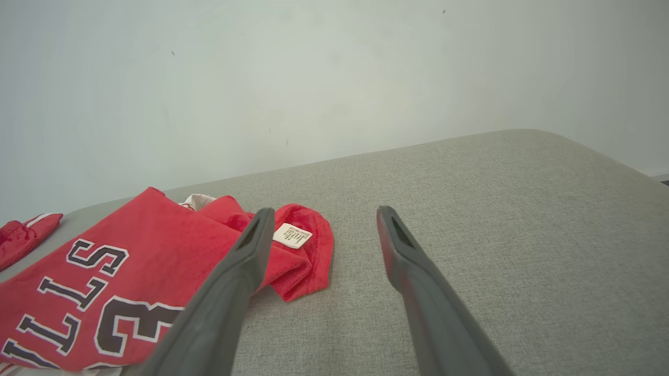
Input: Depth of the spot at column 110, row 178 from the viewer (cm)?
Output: Looking through the camera, the spot at column 110, row 178 is about 70.9 centimetres away.
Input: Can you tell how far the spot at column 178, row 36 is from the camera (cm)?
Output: Seen from the camera, the spot at column 178, row 36 lies at a depth of 53.4 centimetres.
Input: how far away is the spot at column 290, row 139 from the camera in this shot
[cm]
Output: Relative to the camera, the spot at column 290, row 139 sits at a depth of 64.1 centimetres.
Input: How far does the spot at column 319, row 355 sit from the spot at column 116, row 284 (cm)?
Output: The Euclidean distance from the spot at column 116, row 284 to the spot at column 319, row 355 measures 16.7 centimetres.
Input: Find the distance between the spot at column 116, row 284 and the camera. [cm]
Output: The z-distance from the camera to the spot at column 116, row 284 is 19.6 centimetres.
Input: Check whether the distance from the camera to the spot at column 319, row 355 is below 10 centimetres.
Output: no
